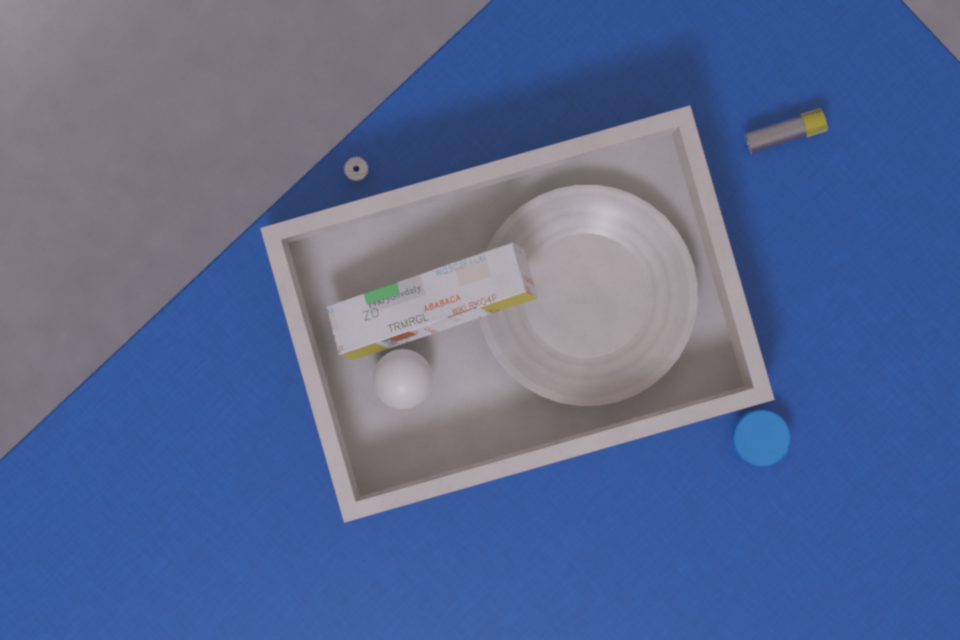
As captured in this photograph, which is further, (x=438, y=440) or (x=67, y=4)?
(x=67, y=4)

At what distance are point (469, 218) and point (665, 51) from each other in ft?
0.747

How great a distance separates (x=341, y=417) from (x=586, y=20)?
0.412 m

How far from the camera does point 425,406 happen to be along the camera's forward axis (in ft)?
6.605

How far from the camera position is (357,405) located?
6.605ft

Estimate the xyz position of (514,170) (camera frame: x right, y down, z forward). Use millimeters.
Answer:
(29, -127, 1943)

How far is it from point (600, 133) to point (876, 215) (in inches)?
10.51

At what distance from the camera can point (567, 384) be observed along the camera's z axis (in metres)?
1.998

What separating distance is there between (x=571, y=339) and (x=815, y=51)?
1.096 feet

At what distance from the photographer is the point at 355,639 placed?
6.609ft

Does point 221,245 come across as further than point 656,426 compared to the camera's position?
Yes

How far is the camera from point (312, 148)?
2.687 meters

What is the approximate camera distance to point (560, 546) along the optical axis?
6.611 ft

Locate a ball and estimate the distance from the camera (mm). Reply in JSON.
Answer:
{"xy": [402, 379], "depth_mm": 1962}

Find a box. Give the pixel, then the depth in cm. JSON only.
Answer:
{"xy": [432, 301], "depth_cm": 194.9}

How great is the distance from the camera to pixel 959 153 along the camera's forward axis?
2018 millimetres

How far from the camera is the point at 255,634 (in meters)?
2.014

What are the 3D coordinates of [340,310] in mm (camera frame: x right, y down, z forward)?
(-120, -8, 1973)
